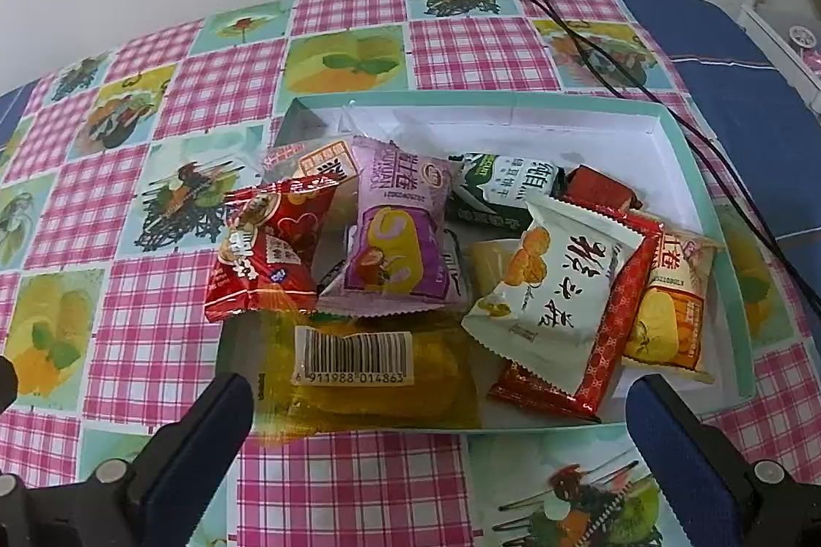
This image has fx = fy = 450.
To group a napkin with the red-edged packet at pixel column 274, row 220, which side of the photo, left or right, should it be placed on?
Left
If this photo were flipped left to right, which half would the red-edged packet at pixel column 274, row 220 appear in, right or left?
Right
